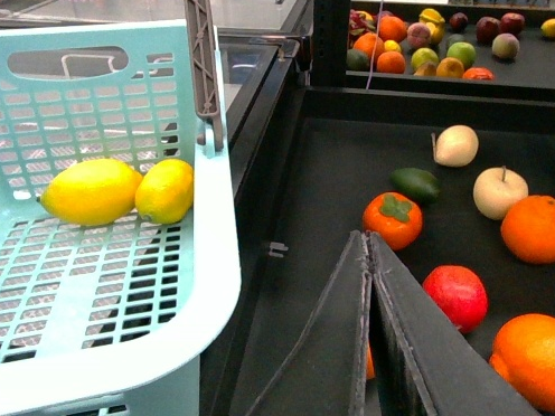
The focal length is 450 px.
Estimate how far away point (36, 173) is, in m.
0.46
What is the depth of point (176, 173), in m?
0.44
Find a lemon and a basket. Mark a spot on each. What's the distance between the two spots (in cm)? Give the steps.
Lemon: at (91, 192), depth ≈ 41.8 cm
Basket: at (91, 320), depth ≈ 35.8 cm
Gap across the image ≈ 10.3 cm
Depth gap = 41.8 − 35.8 = 6.0 cm
Total distance = √(gap across the image² + depth gap²) = √(10.3² + 6.0²) = 11.9 cm
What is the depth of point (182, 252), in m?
0.42
